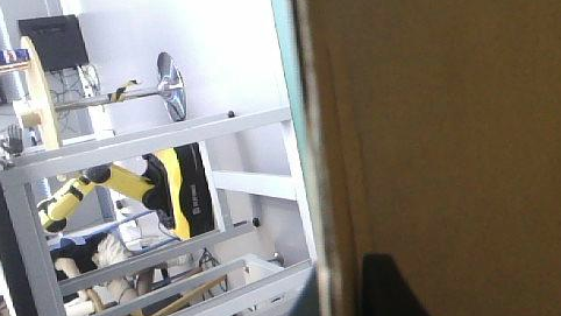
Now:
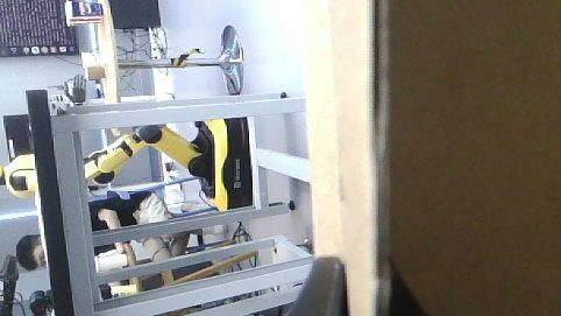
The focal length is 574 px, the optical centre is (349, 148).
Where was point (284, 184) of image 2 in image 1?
[246, 203]
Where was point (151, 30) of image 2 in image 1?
[80, 68]
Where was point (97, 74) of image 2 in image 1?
[31, 121]
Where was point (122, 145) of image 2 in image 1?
[71, 189]
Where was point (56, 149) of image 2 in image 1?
[9, 204]
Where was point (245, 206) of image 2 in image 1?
[208, 231]
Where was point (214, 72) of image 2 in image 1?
[155, 102]
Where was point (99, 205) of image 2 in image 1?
[55, 255]
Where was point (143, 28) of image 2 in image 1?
[71, 67]
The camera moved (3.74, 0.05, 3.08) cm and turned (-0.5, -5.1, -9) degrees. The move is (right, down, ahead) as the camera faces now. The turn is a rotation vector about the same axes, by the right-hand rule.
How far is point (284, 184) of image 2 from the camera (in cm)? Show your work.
In image 1: (246, 203)
Lens distortion: small
With the camera's turn undone = (246, 203) rotated by (0.5, 5.1, 9) degrees = (291, 185)
Parallax in x = 291 − 284 = 7 px, too small to triangulate
Depth by eye ≈ 441.1 cm
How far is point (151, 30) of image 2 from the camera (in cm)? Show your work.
In image 1: (80, 68)
Lens distortion: small
With the camera's turn undone = (80, 68) rotated by (0.5, 5.1, 9) degrees = (155, 30)
Parallax in x = 155 − 151 = 4 px, too small to triangulate
Depth by eye ≈ 511.2 cm
